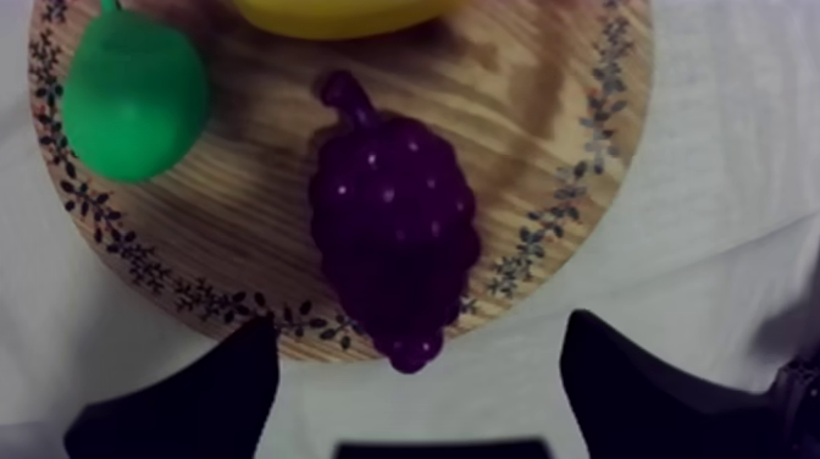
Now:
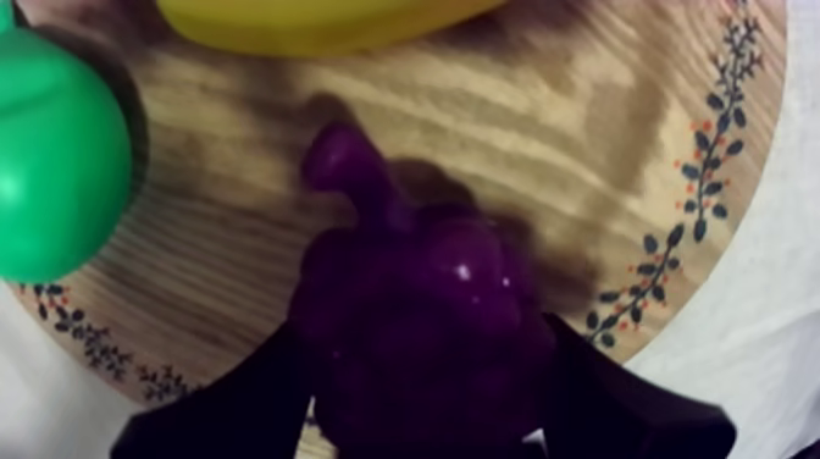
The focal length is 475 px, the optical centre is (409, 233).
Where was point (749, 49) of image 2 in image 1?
[622, 38]
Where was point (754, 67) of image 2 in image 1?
[627, 50]
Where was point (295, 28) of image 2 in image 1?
[330, 19]
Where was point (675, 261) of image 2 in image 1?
[583, 189]
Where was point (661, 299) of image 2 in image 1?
[577, 219]
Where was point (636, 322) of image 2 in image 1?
[559, 237]
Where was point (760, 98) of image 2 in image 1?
[635, 70]
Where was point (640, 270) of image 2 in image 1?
[556, 195]
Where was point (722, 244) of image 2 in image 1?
[619, 177]
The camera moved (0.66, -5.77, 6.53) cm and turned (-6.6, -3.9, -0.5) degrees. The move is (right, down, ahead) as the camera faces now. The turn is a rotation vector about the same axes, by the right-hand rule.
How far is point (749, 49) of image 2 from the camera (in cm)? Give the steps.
Match in image 1: (622, 38)
Lens distortion: too large to triangulate
Depth ≈ 12.0 cm
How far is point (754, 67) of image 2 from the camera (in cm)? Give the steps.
Match in image 1: (627, 50)
Lens distortion: too large to triangulate
Depth ≈ 12.2 cm
